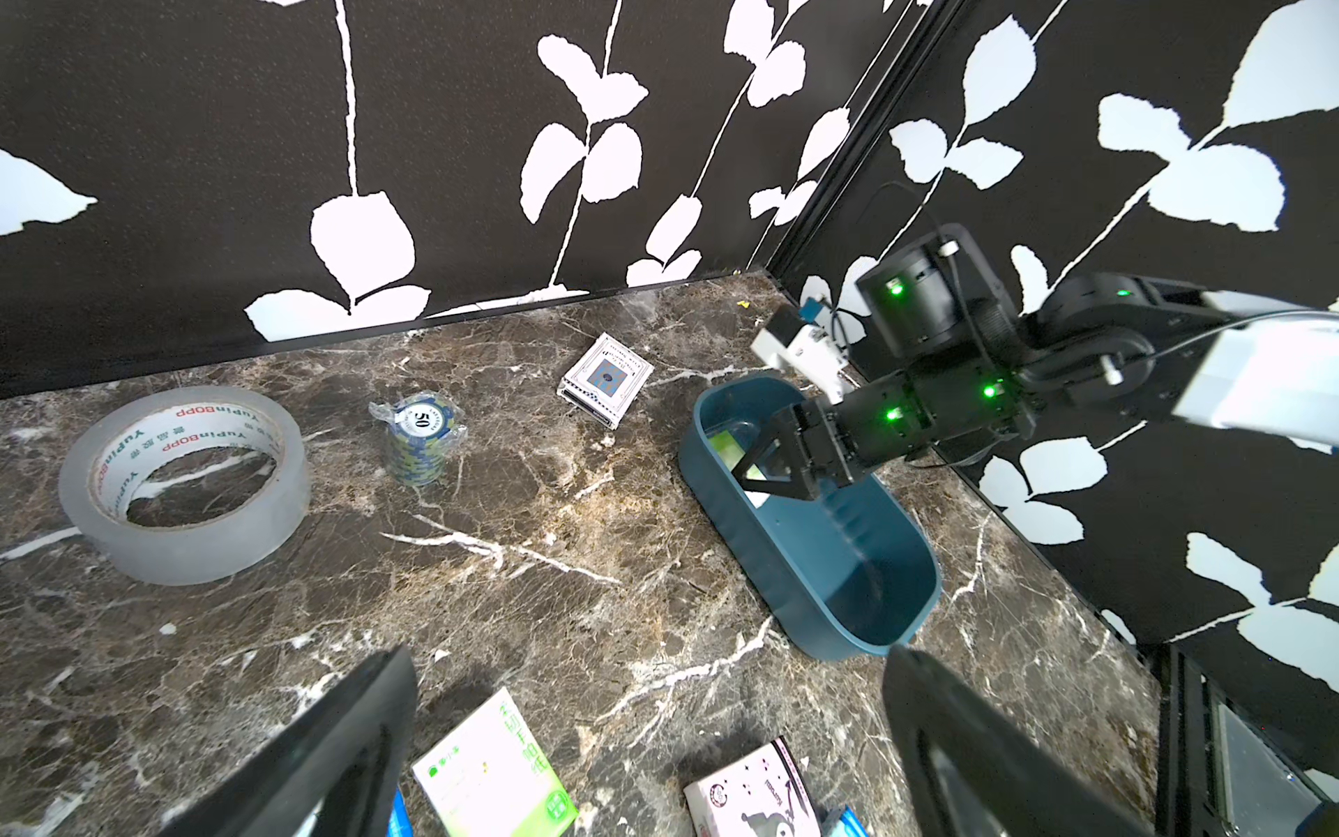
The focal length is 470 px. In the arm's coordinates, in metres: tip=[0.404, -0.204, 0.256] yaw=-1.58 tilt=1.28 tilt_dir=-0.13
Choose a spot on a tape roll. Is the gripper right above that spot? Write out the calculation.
Tape roll: pixel (188, 420)
Spot straight below the gripper: (500, 813)
Error right in the image ~ -0.227 m
Error up in the image ~ 0.162 m
Image right, in the arm's axes = (cos(yaw), sin(yaw)) = (cos(-1.58), sin(-1.58)) = (-0.009, -1.000)
Image up, in the arm's axes = (-sin(yaw), cos(yaw)) = (1.000, -0.009)
Move = error right * image right + error up * image up = -0.227 * (-0.009, -1.000) + 0.162 * (1.000, -0.009) = (0.164, 0.226) m
New position = tip + move = (0.404, -0.204) + (0.164, 0.226) = (0.568, 0.022) m
Distance to move = sqrt(0.164**2 + 0.226**2) = 0.279 m
Lined up (within 0.02 m)? 0.279 >= 0.02, so no
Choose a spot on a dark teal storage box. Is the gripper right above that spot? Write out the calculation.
Dark teal storage box: pixel (839, 565)
Spot straight below the gripper: (500, 813)
Error right in the image ~ 0.286 m
Error up in the image ~ 0.193 m
Image right, in the arm's axes = (cos(yaw), sin(yaw)) = (cos(-1.58), sin(-1.58)) = (-0.009, -1.000)
Image up, in the arm's axes = (-sin(yaw), cos(yaw)) = (1.000, -0.009)
Move = error right * image right + error up * image up = 0.286 * (-0.009, -1.000) + 0.193 * (1.000, -0.009) = (0.190, -0.288) m
New position = tip + move = (0.404, -0.204) + (0.190, -0.288) = (0.594, -0.492) m
Distance to move = sqrt(0.190**2 + (-0.288)**2) = 0.345 m
Lined up (within 0.02 m)? 0.345 >= 0.02, so no
